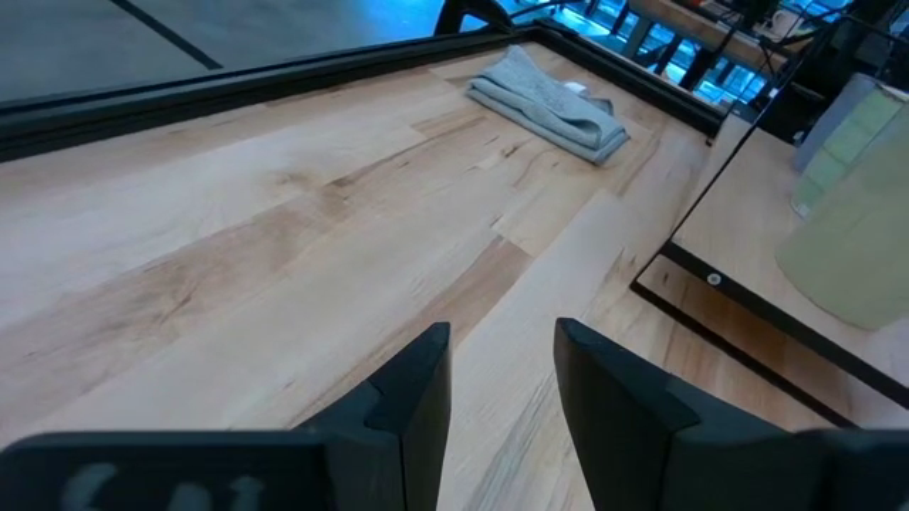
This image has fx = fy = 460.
the grey cloth near [513, 87] left or right of hand: Right.
the grey cloth near [513, 87] depth along approach from the fingertips: 40.8 centimetres.
